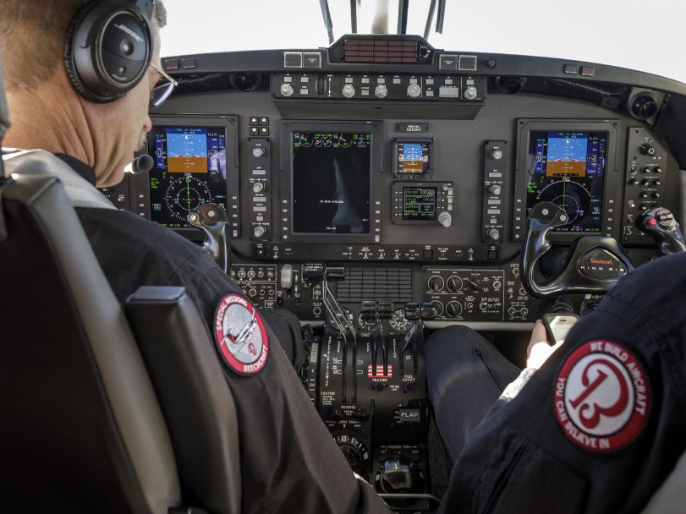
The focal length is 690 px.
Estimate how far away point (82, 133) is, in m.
0.645
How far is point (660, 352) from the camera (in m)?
0.482
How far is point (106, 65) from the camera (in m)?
0.616
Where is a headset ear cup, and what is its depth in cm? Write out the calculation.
Position in the image: (72, 54)
Opposite edges: (78, 10), (86, 100)
Apparent size = sqrt((86 - 78)^2 + (100 - 10)^2) = 90 px
Actual size: about 7.9 cm
Distance = focal length * actual size / apparent size = 690 * 7.9 / 90 = 60.6 cm
